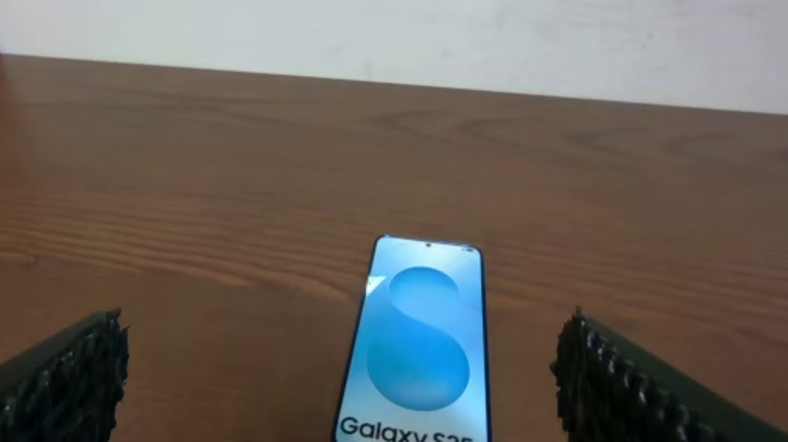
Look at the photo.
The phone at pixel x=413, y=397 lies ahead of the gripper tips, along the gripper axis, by 4.2in.
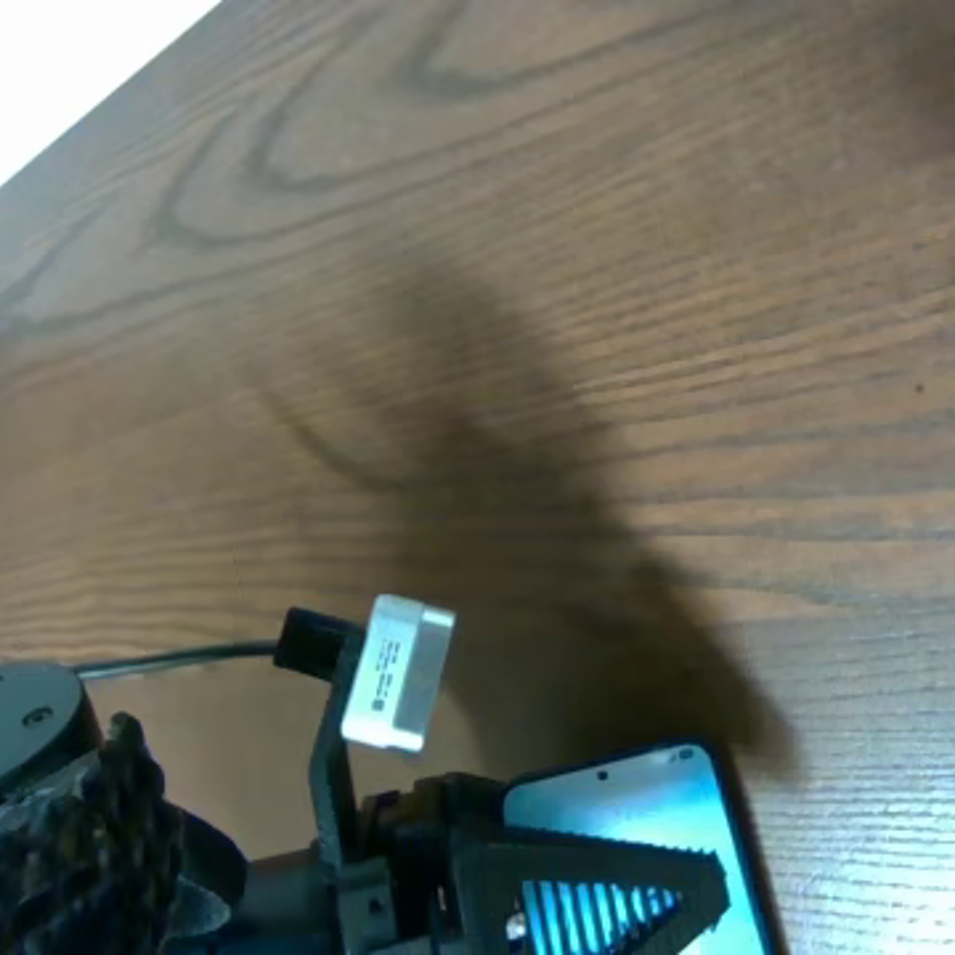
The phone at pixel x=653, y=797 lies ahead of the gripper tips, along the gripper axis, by 5.7in.
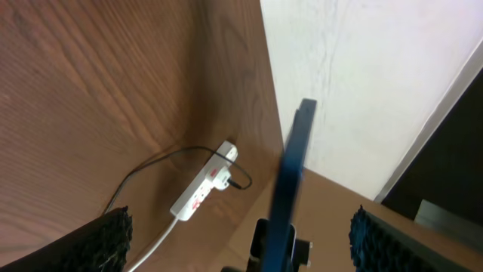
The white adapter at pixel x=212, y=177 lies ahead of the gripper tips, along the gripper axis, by 14.5in.
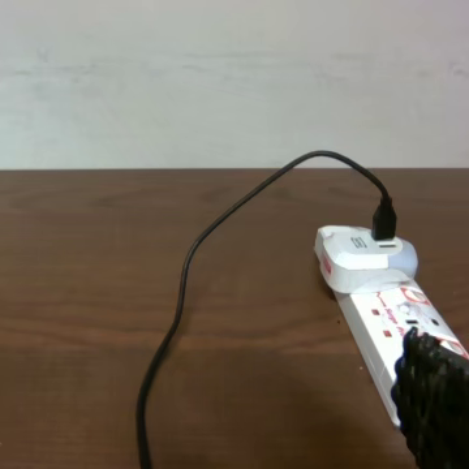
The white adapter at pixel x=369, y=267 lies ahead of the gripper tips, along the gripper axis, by 8.2in.
